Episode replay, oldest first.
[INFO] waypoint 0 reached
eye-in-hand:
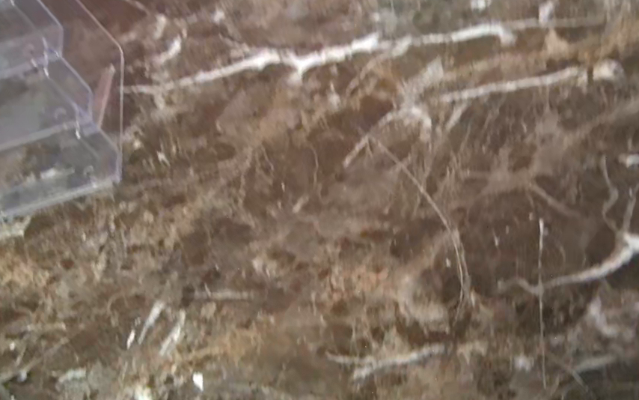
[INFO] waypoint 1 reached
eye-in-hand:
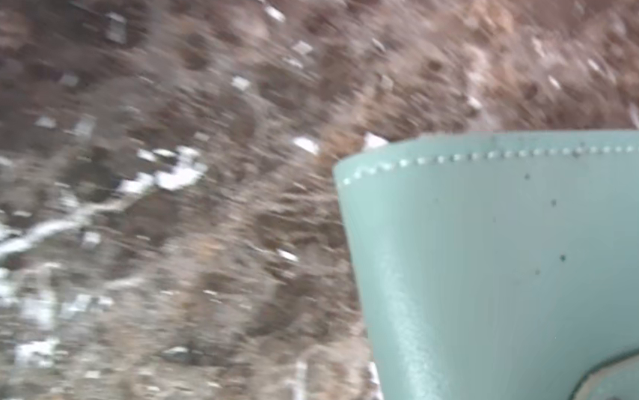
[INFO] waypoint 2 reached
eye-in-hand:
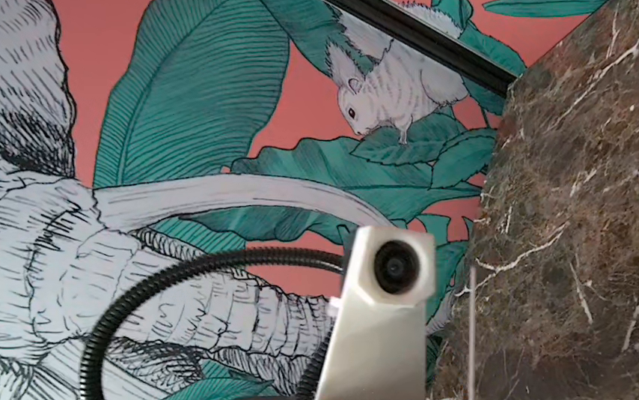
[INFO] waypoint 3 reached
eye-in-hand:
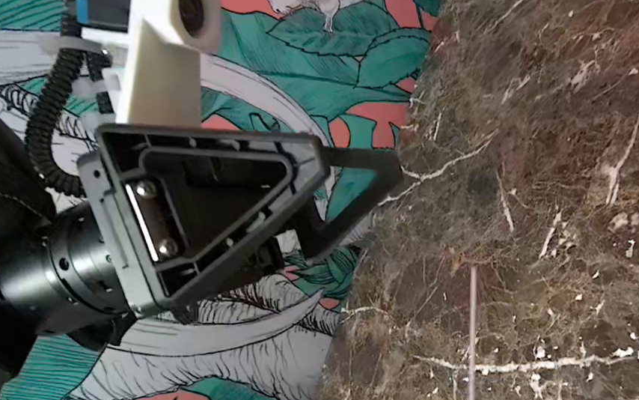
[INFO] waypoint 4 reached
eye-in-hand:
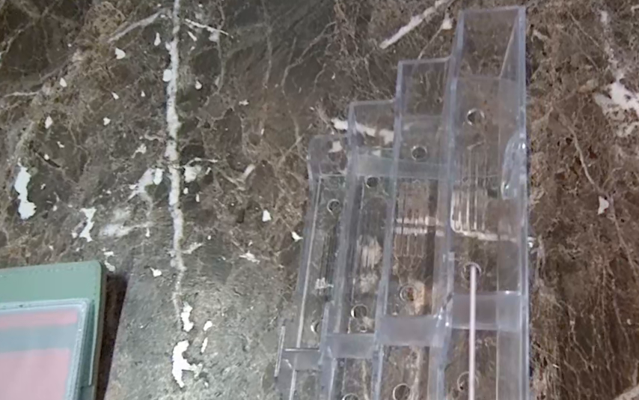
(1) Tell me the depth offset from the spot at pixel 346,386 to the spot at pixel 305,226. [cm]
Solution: 4.7
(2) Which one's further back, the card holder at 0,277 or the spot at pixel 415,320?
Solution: card holder at 0,277
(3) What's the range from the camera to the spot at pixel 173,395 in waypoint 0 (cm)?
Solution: 28.1
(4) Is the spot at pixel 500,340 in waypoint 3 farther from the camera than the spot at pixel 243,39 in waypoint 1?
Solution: yes
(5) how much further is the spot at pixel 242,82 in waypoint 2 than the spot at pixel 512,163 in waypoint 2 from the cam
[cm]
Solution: 12.1
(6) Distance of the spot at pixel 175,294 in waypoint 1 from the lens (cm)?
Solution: 22.0
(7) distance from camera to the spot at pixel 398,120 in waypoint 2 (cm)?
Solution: 86.2
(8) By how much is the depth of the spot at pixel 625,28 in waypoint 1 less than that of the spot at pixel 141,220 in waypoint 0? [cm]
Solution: 18.6
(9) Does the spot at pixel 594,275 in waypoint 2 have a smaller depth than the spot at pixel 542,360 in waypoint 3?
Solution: no
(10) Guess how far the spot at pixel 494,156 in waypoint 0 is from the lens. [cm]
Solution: 27.6
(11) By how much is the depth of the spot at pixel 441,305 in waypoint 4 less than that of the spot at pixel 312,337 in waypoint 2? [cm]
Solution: 55.0
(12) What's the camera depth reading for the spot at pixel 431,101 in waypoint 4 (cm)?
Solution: 29.2
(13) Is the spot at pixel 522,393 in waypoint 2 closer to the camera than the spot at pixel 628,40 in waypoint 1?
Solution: no
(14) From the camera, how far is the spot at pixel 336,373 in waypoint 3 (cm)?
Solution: 71.2
